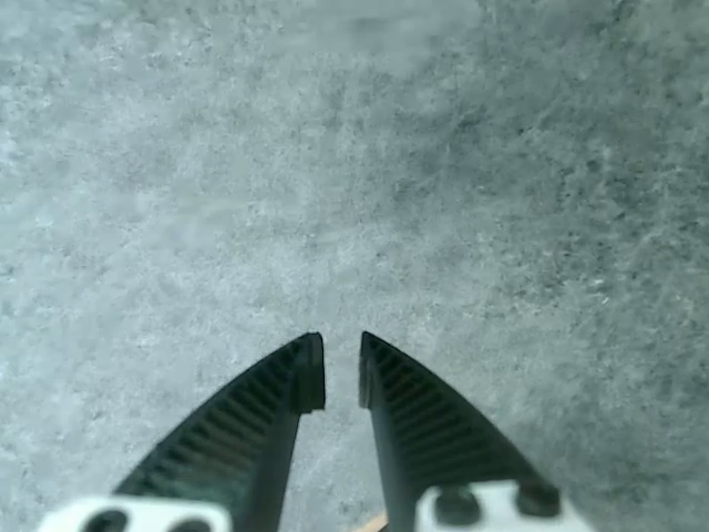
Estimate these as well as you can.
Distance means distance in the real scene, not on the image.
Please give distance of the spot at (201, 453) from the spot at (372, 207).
Approximately 8.9 centimeters
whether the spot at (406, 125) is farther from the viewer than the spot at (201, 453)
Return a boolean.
True
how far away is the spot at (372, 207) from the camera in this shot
Approximately 15.4 centimeters
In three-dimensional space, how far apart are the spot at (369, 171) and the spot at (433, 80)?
Approximately 3.0 centimeters
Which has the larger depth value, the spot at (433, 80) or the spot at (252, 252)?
The spot at (252, 252)
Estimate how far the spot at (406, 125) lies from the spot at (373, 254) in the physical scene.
Approximately 4.2 centimeters
